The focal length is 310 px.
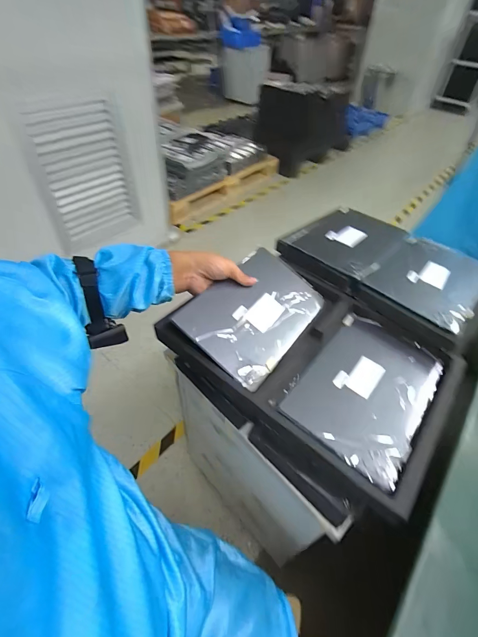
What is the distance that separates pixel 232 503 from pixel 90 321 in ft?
2.351

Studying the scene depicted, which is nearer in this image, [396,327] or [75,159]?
[396,327]

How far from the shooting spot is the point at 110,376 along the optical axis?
46.80 inches

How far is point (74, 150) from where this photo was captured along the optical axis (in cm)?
123.3

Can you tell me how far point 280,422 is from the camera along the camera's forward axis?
425mm

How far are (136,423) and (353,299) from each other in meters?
0.872

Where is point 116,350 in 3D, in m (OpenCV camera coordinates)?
(-0.493, 0.131, 1.296)

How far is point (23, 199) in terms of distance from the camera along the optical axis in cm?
125.6

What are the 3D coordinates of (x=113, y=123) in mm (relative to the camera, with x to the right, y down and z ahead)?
(-494, -772, 1241)

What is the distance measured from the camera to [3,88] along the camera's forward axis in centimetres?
104.9

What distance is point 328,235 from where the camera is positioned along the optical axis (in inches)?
26.21

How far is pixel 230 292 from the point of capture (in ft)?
1.771

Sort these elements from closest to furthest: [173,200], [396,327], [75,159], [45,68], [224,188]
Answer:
1. [396,327]
2. [45,68]
3. [75,159]
4. [173,200]
5. [224,188]

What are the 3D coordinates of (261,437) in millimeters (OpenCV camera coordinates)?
(37, 189, 503)

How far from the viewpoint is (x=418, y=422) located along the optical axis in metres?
0.437

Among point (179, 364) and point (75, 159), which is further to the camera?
point (75, 159)

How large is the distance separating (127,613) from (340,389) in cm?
35.2

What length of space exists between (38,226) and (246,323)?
1224 mm

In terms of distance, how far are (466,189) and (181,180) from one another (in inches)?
53.88

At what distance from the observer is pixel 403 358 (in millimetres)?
515

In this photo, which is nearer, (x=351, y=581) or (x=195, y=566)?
(x=195, y=566)

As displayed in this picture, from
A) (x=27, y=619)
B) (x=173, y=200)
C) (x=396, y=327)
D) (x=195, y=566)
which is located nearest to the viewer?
(x=27, y=619)

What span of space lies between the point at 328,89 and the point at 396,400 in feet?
8.617
